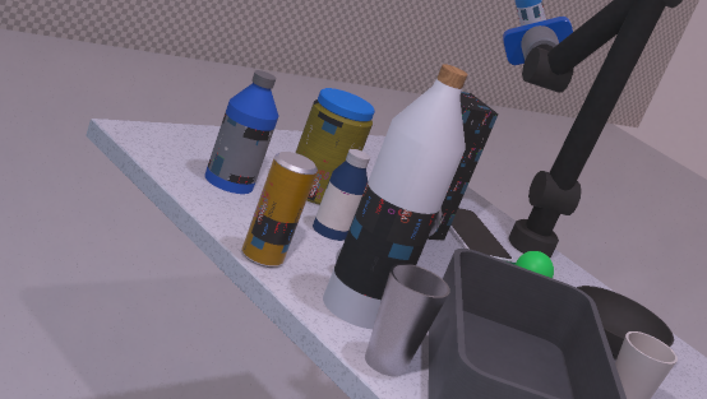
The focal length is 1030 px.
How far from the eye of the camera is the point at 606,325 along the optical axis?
1.433m

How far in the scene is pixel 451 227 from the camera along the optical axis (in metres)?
1.562

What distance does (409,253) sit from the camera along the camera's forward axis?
1.163 meters

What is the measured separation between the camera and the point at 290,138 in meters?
1.693

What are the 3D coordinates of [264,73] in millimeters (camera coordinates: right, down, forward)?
(-118, -169, 1390)

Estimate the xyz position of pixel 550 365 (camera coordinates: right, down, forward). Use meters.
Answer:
(0.243, 0.205, 1.264)

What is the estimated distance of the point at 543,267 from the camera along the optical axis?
143.3 cm

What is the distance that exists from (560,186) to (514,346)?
361 millimetres

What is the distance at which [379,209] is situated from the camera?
3.755 feet

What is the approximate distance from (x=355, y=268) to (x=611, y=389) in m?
0.313

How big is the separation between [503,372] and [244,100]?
49.4cm

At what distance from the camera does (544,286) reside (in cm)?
129.9

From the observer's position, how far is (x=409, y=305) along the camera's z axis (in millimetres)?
1072

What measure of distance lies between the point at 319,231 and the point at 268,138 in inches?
5.64

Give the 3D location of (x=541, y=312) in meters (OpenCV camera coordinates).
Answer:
(0.241, 0.146, 1.313)

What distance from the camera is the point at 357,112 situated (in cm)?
142.8
